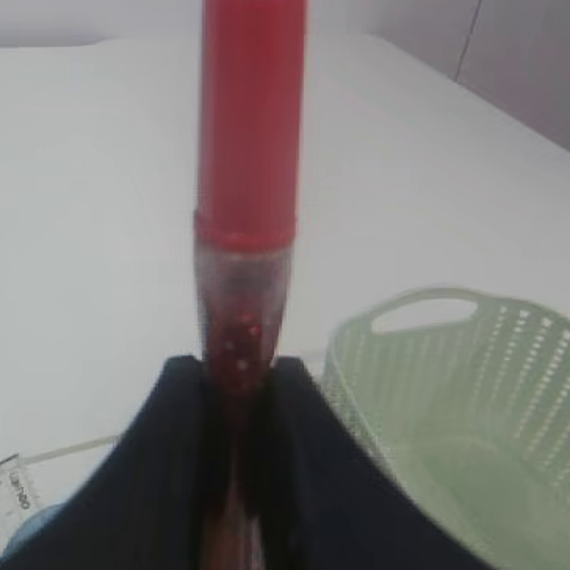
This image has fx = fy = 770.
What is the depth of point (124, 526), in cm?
7.4
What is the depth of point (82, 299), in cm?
51.6
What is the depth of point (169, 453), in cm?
8.9
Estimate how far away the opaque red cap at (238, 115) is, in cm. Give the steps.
Real span ≈ 1.2 cm
Edges: (201, 114), (299, 118)
Span in the image = sqrt((299 - 201)^2 + (118 - 114)^2) = 98 px
Depth = focal length * real span / span in the image = 770 * 1.2 / 98 = 9.4 cm
